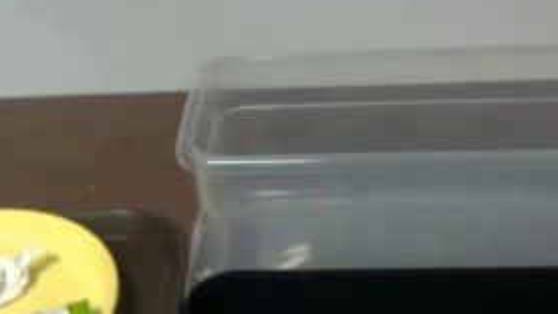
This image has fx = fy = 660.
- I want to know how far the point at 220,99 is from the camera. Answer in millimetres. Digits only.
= 392
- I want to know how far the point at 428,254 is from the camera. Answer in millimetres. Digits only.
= 358
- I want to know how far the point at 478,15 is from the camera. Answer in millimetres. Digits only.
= 597
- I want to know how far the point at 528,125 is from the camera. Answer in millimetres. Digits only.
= 416
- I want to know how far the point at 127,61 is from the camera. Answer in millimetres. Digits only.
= 611
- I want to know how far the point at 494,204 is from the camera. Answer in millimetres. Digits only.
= 346
